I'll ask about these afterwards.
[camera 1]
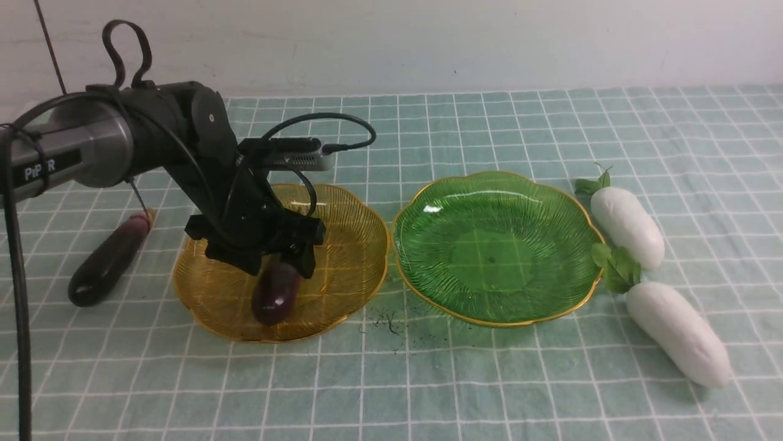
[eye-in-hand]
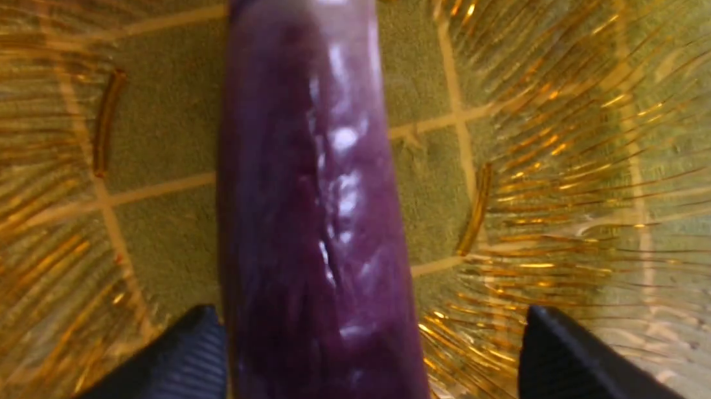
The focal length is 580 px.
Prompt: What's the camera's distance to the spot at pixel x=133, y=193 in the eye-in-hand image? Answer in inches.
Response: about 5.9in

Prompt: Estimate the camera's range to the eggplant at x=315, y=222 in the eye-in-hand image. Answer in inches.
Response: about 5.0in

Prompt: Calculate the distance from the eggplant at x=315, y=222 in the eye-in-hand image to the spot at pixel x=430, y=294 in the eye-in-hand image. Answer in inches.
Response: about 2.1in

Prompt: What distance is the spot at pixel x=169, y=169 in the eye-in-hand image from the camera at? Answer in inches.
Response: about 5.9in

